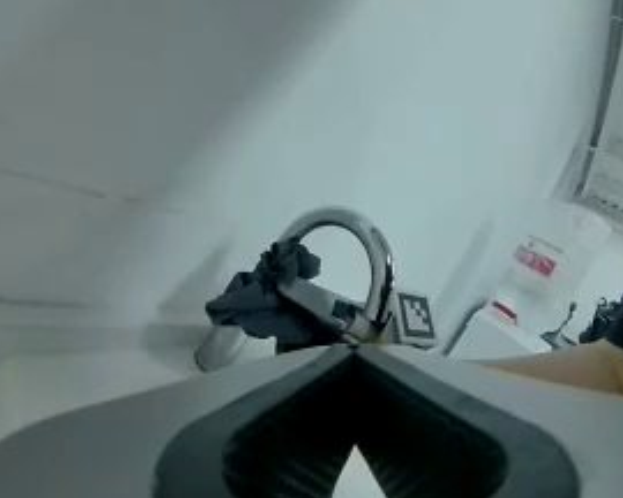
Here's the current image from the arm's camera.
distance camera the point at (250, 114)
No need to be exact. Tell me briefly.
It's roughly 0.36 m from the lens.
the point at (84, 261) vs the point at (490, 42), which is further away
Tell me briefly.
That would be the point at (490, 42).
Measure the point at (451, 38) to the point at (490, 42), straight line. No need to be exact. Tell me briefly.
~0.18 m
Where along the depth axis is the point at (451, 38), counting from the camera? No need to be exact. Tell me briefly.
Depth: 0.50 m.
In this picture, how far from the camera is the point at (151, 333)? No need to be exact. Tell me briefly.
The point at (151, 333) sits about 0.42 m away.
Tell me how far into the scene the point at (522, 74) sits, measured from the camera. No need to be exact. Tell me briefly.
I'd estimate 0.81 m.
